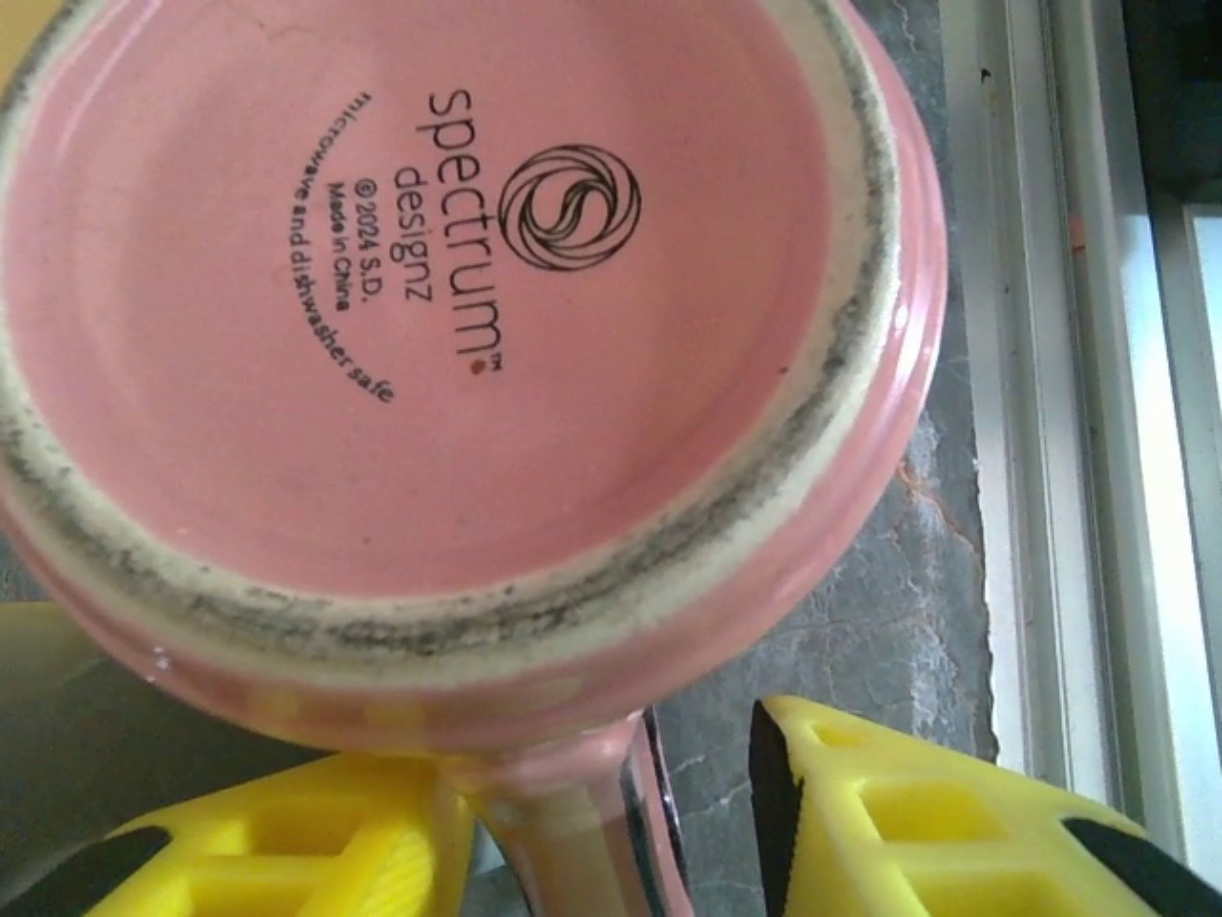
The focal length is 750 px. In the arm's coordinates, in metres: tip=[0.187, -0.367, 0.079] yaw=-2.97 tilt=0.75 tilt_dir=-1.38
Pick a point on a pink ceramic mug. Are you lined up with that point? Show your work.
Pink ceramic mug: at (468, 352)
Where the gripper would land if lowered straight down: (611, 738)
Gap right in the picture ≈ -0.008 m
Gap up in the picture ≈ 0.030 m
Picture right, in the arm's axes = (cos(yaw), sin(yaw)) = (cos(-2.97), sin(-2.97)) = (-0.985, -0.171)
Picture up, in the arm's axes = (-sin(yaw), cos(yaw)) = (0.171, -0.985)
Move = gap right × picture right + gap up × picture up = -0.008 × (-0.985, -0.171) + 0.030 × (0.171, -0.985) = (0.013, -0.028) m
Goal = tip + move = (0.187, -0.367) + (0.013, -0.028) = (0.200, -0.395) m
Length of the move = √(0.013² + (-0.028)²) = 0.031 m
Lined up (within 0.02 m)? 0.031 ≥ 0.02, so no
